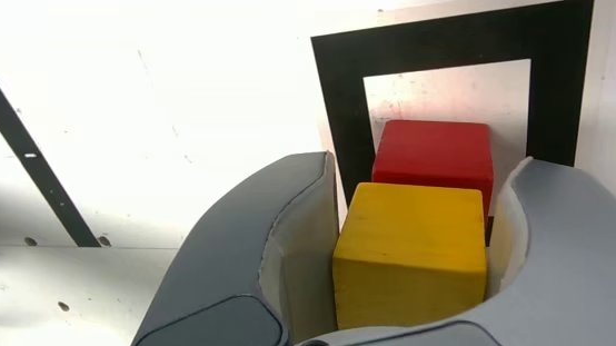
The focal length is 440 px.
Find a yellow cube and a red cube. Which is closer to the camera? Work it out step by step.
Yellow cube: pixel (410, 250), depth: about 11.6 cm
Red cube: pixel (429, 154), depth: about 15.6 cm
Compare the depths: 11.6 < 15.6
Closer: yellow cube
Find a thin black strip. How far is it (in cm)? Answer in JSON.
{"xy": [61, 200], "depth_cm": 26.1}
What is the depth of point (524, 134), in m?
0.170
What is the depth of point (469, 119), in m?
0.172
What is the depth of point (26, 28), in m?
0.197
